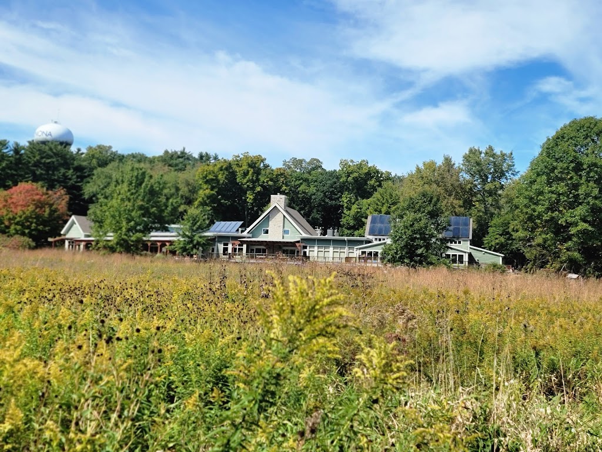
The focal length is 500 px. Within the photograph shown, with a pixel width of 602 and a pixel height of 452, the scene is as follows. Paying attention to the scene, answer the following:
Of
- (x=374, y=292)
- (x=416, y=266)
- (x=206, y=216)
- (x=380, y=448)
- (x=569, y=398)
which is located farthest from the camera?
(x=206, y=216)

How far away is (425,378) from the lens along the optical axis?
5.21 m

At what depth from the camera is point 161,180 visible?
134 feet

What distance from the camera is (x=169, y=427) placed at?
2.81 meters

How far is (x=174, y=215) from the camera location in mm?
54625

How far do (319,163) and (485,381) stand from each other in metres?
66.7

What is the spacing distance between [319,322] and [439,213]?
25943mm

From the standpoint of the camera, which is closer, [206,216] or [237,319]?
[237,319]

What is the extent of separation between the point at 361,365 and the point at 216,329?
5.79 ft

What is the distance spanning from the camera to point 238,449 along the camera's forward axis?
7.81 feet

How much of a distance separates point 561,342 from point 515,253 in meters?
41.7

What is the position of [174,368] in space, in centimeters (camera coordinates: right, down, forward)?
(-92, 103, 363)

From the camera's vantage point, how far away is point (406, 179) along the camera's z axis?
57.9 metres

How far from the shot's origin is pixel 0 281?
911 centimetres

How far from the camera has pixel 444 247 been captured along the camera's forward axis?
84.0 feet

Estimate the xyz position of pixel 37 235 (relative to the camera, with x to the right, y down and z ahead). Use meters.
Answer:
(-20.36, 0.75, 38.75)

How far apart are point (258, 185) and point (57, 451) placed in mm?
59440

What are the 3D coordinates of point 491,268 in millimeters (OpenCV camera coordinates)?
(8239, 1815, 21672)

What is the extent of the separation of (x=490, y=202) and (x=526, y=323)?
51.9 m

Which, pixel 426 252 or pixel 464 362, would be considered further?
pixel 426 252

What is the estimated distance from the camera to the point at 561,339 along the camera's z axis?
20.4 ft

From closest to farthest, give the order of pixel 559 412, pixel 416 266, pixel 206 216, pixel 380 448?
pixel 380 448, pixel 559 412, pixel 416 266, pixel 206 216
